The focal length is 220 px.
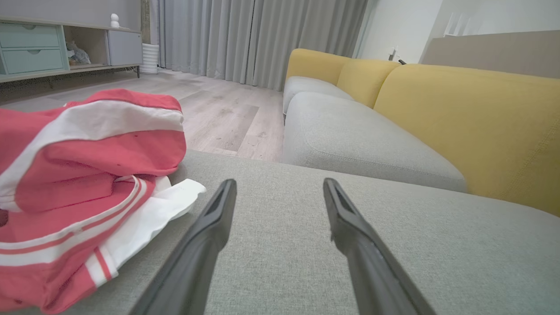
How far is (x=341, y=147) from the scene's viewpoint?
0.656m

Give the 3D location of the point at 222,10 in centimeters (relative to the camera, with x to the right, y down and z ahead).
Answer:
(-81.4, -208.5, 313.7)

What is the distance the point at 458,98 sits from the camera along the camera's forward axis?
0.846 meters

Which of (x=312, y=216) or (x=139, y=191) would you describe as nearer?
(x=139, y=191)

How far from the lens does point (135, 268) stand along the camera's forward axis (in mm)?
177

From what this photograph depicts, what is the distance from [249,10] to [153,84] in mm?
1774

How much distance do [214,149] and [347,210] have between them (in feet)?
3.990

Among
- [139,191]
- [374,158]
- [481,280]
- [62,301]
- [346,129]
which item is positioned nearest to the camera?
[62,301]

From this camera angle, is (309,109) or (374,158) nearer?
(374,158)

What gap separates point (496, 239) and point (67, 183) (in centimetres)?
51.9

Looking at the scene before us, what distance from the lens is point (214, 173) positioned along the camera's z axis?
1.110 feet

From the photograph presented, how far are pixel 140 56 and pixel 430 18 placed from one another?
9.140 feet

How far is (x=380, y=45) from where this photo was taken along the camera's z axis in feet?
7.867

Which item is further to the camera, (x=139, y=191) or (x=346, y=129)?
(x=346, y=129)

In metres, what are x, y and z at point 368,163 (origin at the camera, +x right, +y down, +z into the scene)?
(0.257, 0.018, 0.633)

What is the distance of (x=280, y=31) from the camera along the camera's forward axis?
3243 millimetres

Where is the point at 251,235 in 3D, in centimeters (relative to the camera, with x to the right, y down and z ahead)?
(-3.1, 8.4, 23.1)

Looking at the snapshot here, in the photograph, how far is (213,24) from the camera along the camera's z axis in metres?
3.203

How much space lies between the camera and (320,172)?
0.424m

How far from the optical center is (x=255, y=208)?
0.272 m

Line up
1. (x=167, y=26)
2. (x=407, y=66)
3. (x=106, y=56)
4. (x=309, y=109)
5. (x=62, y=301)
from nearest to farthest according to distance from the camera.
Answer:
(x=62, y=301) < (x=309, y=109) < (x=407, y=66) < (x=106, y=56) < (x=167, y=26)

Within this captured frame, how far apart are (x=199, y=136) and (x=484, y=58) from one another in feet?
5.380

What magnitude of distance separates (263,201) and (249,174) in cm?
7.8
